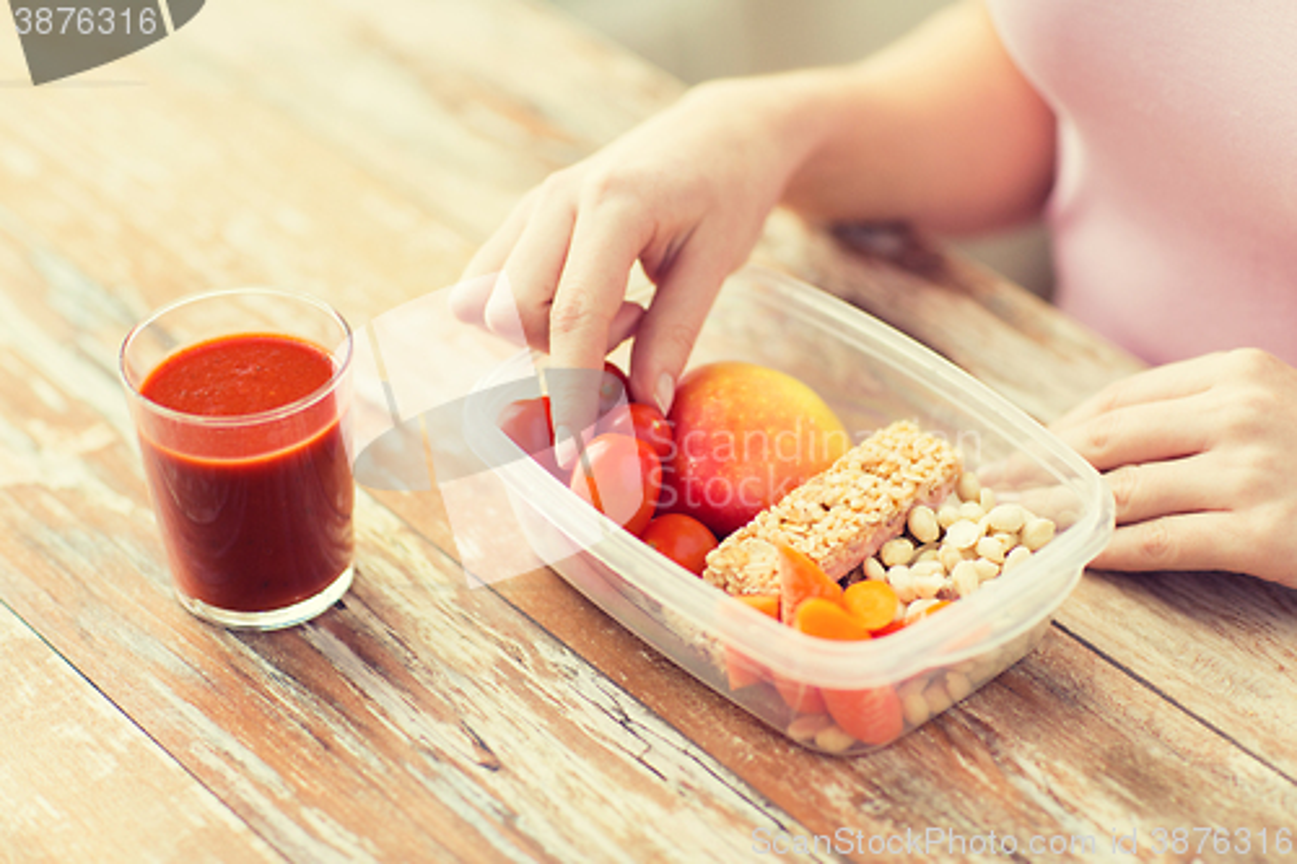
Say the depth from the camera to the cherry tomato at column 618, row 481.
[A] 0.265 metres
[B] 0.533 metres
[B]

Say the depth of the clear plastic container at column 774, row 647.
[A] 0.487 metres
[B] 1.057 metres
[A]

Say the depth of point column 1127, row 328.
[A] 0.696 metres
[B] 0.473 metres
[A]

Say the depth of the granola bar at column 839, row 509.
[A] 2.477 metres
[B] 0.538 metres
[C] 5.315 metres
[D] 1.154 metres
[B]

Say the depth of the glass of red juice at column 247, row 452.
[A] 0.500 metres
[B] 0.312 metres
[A]

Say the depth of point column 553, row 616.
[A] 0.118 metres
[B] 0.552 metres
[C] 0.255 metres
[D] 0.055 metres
[B]

